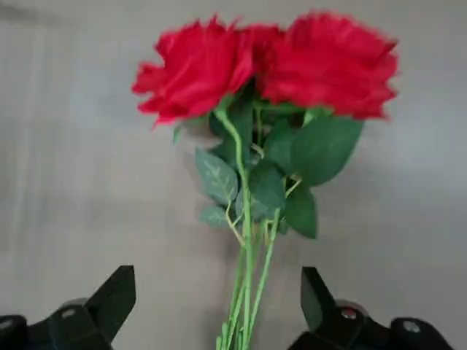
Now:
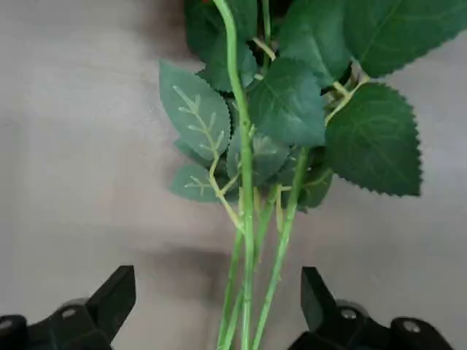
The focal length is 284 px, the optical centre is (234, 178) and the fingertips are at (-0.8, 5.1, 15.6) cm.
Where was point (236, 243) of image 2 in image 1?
[241, 253]
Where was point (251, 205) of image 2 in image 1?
[250, 232]
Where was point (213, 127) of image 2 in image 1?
[227, 184]
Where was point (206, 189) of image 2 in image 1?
[222, 221]
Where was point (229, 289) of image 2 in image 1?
[237, 281]
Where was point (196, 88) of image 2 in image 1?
[218, 163]
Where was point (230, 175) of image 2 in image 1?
[238, 214]
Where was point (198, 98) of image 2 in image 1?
[218, 168]
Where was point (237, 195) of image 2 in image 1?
[241, 225]
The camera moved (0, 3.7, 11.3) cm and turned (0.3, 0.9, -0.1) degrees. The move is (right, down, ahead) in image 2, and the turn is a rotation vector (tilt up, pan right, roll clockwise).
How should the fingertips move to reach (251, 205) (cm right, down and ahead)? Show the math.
Match in image 1: (250, 232)
Lens distortion: small
Corrected for the turn = (250, 232) rotated by (-0.3, -0.9, 0.1) degrees = (245, 234)
Shift in y = 234 − 205 = 29 px
Pixels from centre = 234 − 178 = 56 px
Depth = (focal length × move down − pixels from centre × move ahead) ÷ shift = (284 × 3.7 − 56 × 11.3) ÷ 29 = (1050.8 − 632.8) ÷ 29 = 418 ÷ 29 = 14.4 cm
Right of the camera = (x − centre x) × depth ÷ focal length = (251 − 234) × 14.4 ÷ 284 = 0.9 cm
Down from the camera = (y − centre y) × depth ÷ focal length = (205 − 178) × 14.4 ÷ 284 = 1.4 cm
From the fingertips = (right, down, depth) − fingertips = (0.9, 1.4, 14.4) − (-0.8, 5.1, 15.6) = (1.7, -3.7, -1.2) cm
Is that point where the fingertips would close? no
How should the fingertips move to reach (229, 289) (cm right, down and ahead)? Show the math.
Match in image 1: (237, 281)
Lens distortion: small
Corrected for the turn = (237, 281) rotated by (-0.3, -0.9, 0.1) degrees = (232, 283)
Shift in y = 283 − 289 = -6 px, too small to triangulate
Depth ≈ 19.2 cm
Right of the camera = (x − centre x) × depth ÷ focal length = (229 − 234) × 19.2 ÷ 284 = -0.3 cm
Down from the camera = (y − centre y) × depth ÷ focal length = (289 − 178) × 19.2 ÷ 284 = 7.5 cm
From the fingertips = (right, down, depth) − fingertips = (-0.3, 7.5, 19.2) − (-0.8, 5.1, 15.6) = (0.5, 2.4, 3.6) cm
Is that point where the fingertips would close? no
